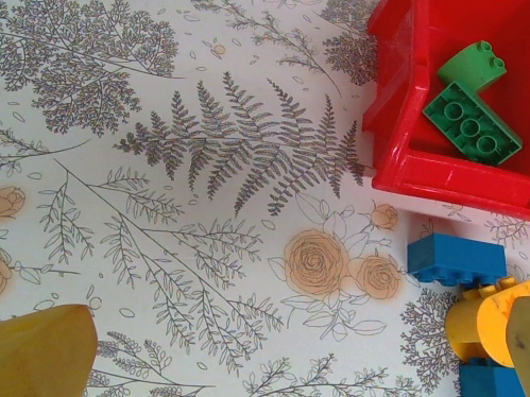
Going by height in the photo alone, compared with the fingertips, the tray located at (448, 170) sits higher.
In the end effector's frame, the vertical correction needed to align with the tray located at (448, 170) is 0.035 meters down.
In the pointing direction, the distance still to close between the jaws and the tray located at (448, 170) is 0.152 meters.
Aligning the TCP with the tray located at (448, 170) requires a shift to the right.
